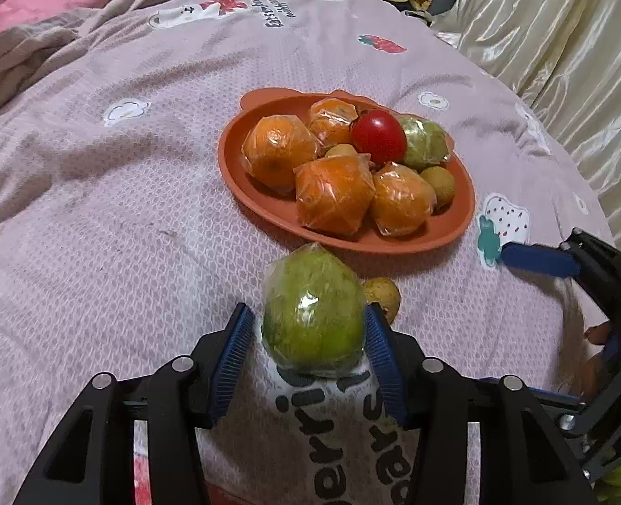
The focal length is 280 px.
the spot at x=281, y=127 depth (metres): 0.135
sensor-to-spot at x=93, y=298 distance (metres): 0.099
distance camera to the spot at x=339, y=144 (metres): 0.159
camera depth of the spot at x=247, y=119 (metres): 0.161
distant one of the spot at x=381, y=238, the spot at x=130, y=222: spot at x=381, y=238
